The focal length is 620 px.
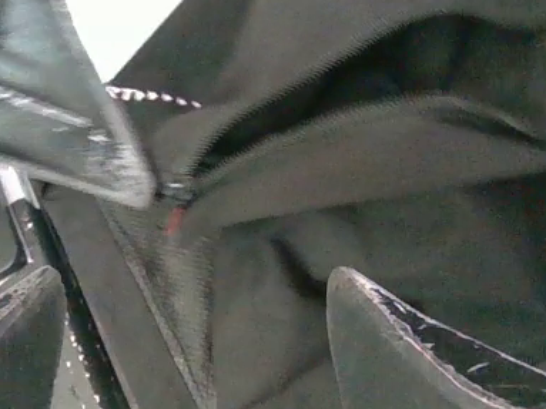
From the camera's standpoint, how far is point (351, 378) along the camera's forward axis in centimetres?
12.6

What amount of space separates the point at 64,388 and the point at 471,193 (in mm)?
218

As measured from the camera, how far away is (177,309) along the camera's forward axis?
1.000 feet

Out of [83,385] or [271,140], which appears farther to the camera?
[83,385]

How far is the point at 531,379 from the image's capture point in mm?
83

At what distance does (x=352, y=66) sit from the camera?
31.5 cm

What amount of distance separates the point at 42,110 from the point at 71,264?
0.14 m

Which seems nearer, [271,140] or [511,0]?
[271,140]

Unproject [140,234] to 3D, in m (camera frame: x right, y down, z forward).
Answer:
(-0.072, 0.016, 0.324)

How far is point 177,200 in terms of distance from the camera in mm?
240

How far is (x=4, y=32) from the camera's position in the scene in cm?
19.5

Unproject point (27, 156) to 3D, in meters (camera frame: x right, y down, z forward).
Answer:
(-0.088, -0.017, 0.210)

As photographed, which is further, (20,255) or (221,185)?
(20,255)

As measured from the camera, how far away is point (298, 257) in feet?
0.96

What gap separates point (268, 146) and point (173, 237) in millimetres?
120

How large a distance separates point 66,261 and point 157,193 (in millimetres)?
134

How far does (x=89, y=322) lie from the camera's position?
324mm

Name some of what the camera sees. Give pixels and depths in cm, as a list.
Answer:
- small metal slider (171, 191): 23.5 cm
